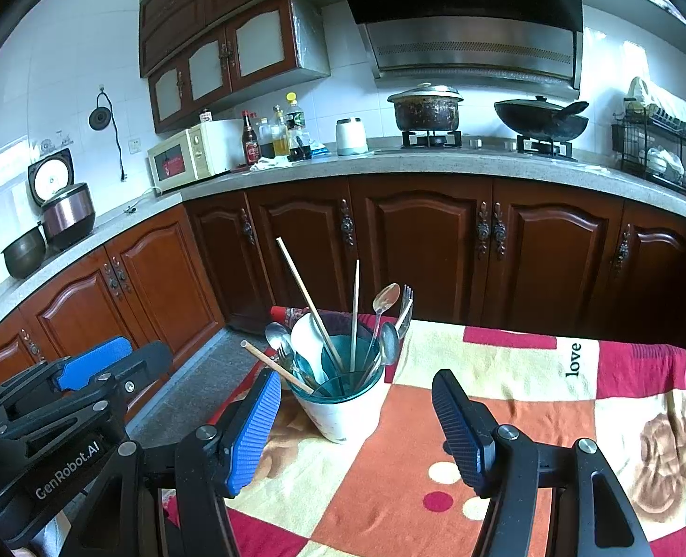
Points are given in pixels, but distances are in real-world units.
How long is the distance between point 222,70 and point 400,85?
32.63 inches

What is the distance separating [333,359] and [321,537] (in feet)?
0.76

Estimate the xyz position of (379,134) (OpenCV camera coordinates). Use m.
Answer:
(0.162, -0.669, 1.217)

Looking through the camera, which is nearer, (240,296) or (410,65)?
(410,65)

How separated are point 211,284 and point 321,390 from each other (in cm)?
115.7

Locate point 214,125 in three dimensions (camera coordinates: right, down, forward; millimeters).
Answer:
(-630, -765, 1189)

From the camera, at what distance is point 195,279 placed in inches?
48.44

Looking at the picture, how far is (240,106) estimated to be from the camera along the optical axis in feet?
4.57

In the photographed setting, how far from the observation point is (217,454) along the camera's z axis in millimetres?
71

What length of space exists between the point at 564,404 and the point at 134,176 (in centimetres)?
199.1

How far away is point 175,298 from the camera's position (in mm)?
1136

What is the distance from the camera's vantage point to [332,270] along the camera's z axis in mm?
988

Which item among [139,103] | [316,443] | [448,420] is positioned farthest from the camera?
[139,103]

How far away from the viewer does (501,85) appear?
2.864ft

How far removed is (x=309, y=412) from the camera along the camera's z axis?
1.028ft

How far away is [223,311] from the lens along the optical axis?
1.39 metres

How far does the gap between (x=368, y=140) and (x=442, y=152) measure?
636 millimetres

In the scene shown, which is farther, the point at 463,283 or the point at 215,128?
the point at 215,128

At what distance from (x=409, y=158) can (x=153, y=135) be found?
160.3 centimetres

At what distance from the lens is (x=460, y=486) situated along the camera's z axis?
258mm

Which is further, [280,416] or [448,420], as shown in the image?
[280,416]

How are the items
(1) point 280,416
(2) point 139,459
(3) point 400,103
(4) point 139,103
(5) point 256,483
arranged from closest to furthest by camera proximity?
1. (2) point 139,459
2. (5) point 256,483
3. (1) point 280,416
4. (3) point 400,103
5. (4) point 139,103

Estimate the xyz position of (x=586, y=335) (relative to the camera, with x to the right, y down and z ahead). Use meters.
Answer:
(0.789, 0.166, 0.683)
